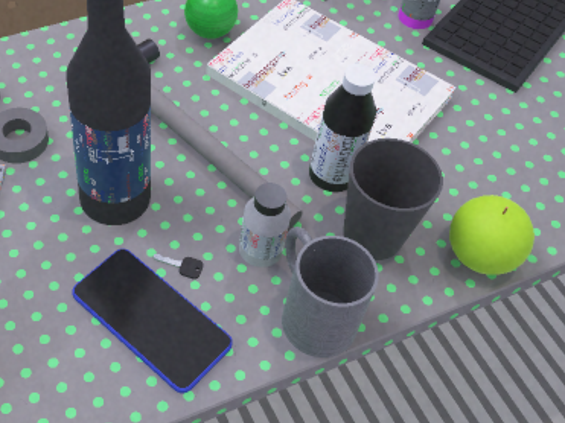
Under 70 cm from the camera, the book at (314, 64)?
no
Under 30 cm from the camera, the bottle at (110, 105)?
no
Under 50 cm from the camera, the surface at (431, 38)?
no
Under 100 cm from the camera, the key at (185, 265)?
yes
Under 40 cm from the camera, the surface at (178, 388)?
no
